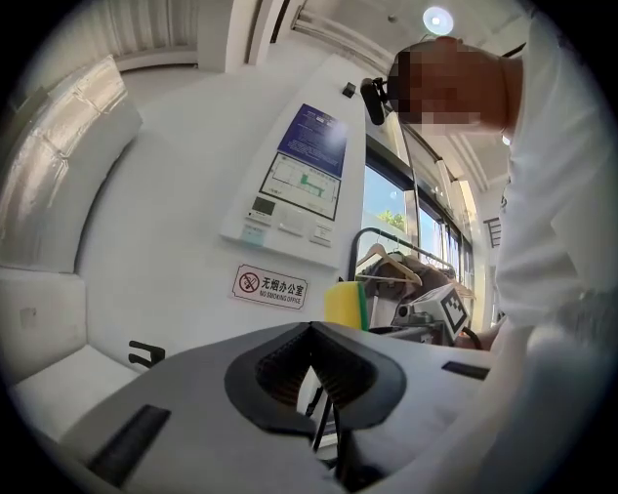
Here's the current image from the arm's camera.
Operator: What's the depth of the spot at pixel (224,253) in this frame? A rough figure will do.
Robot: 45 centimetres
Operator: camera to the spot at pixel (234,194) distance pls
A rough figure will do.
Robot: 48 centimetres
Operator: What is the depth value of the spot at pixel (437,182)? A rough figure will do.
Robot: 210 centimetres
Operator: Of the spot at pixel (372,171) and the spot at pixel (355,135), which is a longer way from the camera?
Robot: The spot at pixel (372,171)
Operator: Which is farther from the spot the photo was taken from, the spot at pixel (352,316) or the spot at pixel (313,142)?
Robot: The spot at pixel (313,142)
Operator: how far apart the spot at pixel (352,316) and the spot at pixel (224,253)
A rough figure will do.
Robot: 45 centimetres
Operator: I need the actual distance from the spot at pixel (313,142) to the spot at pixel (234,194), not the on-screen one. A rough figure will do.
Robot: 46 centimetres
